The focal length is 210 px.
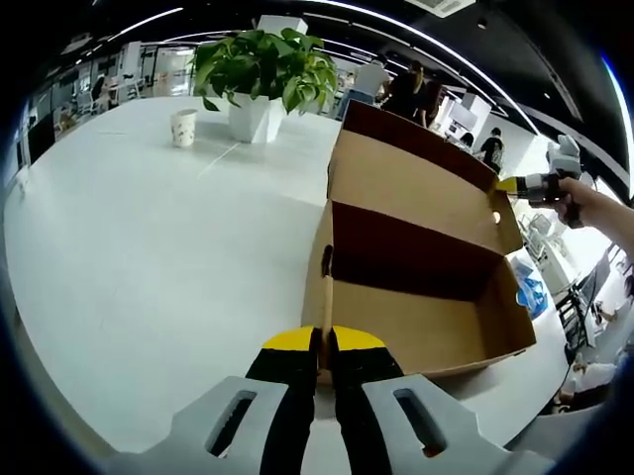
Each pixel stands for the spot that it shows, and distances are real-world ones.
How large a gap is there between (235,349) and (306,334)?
0.105 metres

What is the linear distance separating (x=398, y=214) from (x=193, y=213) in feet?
0.872

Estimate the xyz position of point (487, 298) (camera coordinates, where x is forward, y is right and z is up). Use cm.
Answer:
(24.4, 25.6, -9.8)

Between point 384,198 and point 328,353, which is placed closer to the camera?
point 328,353

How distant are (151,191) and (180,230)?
0.125 metres

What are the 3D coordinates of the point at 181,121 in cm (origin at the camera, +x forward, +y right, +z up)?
(32.3, -31.1, 24.9)

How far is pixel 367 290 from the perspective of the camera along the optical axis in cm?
22.8

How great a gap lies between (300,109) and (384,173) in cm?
31.2

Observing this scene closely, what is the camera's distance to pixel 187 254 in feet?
0.678

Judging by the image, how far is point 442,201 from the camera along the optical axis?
235 millimetres

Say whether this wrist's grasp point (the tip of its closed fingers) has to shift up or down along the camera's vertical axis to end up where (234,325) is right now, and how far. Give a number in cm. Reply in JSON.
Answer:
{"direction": "down", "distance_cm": 3.4}

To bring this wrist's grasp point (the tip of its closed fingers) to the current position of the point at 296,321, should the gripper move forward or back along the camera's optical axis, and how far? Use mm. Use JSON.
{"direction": "forward", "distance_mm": 72}

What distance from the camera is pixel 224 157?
380mm

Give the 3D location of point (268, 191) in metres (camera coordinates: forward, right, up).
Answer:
(0.336, -0.093, 0.074)

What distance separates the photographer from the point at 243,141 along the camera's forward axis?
453 millimetres

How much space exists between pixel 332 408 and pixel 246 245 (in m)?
0.204

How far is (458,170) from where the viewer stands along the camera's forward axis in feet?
0.931

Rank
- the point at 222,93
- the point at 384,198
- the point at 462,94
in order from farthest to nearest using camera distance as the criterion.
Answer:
1. the point at 462,94
2. the point at 222,93
3. the point at 384,198

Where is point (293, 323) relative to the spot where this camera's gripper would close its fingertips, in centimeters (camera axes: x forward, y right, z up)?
(6.9, -2.8, -3.6)

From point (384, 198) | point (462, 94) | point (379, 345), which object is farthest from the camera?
point (462, 94)

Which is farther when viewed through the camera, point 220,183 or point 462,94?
point 462,94

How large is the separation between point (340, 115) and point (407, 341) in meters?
2.908

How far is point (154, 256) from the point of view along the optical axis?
18.6 cm

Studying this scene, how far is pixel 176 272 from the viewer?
0.611ft

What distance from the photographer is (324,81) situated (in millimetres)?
420

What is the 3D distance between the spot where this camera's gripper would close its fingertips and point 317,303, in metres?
0.014
